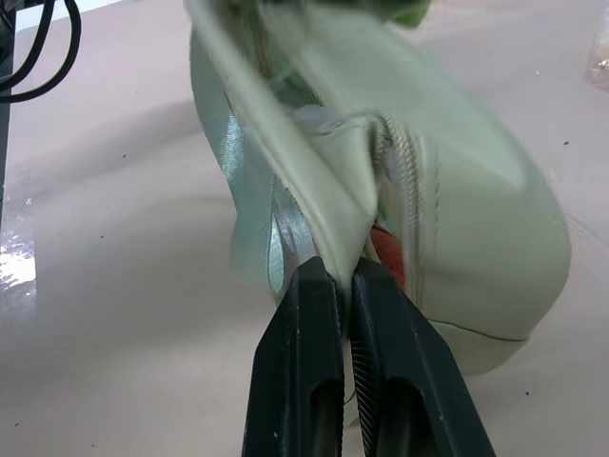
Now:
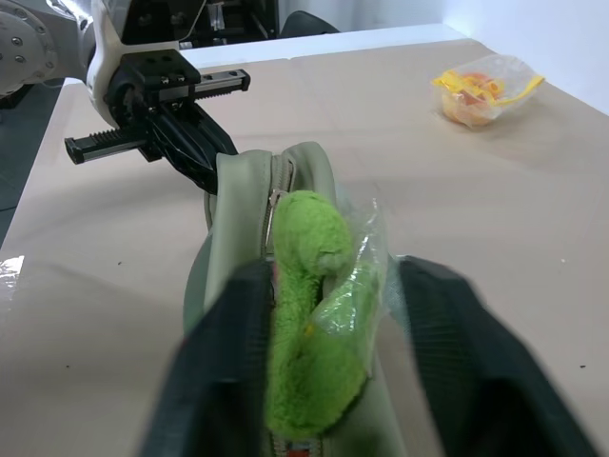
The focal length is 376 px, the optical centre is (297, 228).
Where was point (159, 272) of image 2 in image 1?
[164, 153]
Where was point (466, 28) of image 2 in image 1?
out of view
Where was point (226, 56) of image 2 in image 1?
out of view
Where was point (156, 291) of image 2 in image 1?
[166, 166]
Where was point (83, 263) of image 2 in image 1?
[89, 161]
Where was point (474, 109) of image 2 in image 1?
out of view
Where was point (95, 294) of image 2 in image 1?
[109, 181]
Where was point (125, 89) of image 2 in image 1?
out of view
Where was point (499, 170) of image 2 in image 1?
[463, 17]
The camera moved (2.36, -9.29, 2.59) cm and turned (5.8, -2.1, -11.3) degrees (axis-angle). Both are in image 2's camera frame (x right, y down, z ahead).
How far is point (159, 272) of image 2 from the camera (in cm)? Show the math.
In image 1: (164, 153)
Lens distortion: small
Corrected for the turn = (164, 153) rotated by (-5.8, 2.1, 11.3) degrees = (194, 170)
Shift in y = 170 - 272 = -102 px
Pixels from centre = 170 - 228 = -58 px
Depth = (focal length * move down - pixels from centre * move ahead) / shift = (376 * (-9.29) - (-58) * 2.59) / (-102) = (-3493.04 - (-150.22)) / (-102) = -3342.82 / (-102) = 32.8 cm
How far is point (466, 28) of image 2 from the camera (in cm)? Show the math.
In image 1: out of view, so can't triangulate
Depth ~ 71.4 cm
